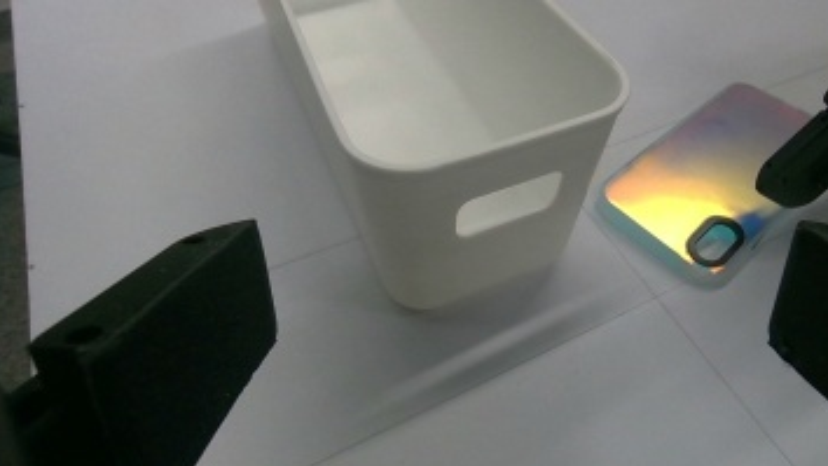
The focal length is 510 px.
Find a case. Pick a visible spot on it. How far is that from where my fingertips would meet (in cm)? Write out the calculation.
Where the fingertips would meet: at (511, 259), depth ≈ 10.8 cm
Case: at (677, 176), depth ≈ 26.5 cm
Ahead = object depth - fingertip depth = 26.5 - 10.8 = 15.7 cm
Right of the fingertips ≈ 9.3 cm
Down from the fingertips ≈ -5.0 cm
Straight-line distance = √(ahead² + right² + down²) = √(15.7² + 9.3² + (-5.0)²) = 18.9 cm
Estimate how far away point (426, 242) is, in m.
0.18
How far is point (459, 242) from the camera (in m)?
0.18
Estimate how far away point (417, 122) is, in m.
0.29
